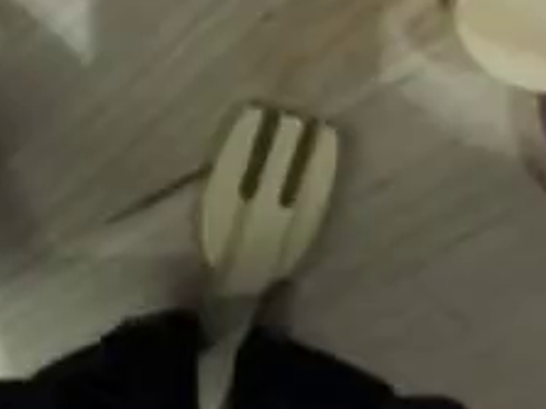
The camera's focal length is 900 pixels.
Prompt: Depth reading at point 172,231 in centimetres?
Response: 19.1 cm.

Prompt: Which is closer: point 167,25, point 512,348?
Response: Point 167,25.

Prompt: Tell me how far into the scene point 126,35 sits, measured from the camera. (in centimetres)
Response: 17.3 cm.

Prompt: From where this photo was taken, how far away is point 67,86 in centimetres?
Response: 17.6 cm.

Prompt: Estimate the camera's range to point 407,89. (in centimetres)
Response: 18.3 cm.

Prompt: What's the camera's distance to point 346,25 in centimetres?
Response: 17.6 cm.

Prompt: Not the pixel distance, the real one: how far is point 126,35 from point 346,25 in centimetres?
Response: 4.2 cm.

Prompt: How far apart are point 407,89 and point 167,25 in real space, point to point in centimetres?
Response: 4.9 cm.

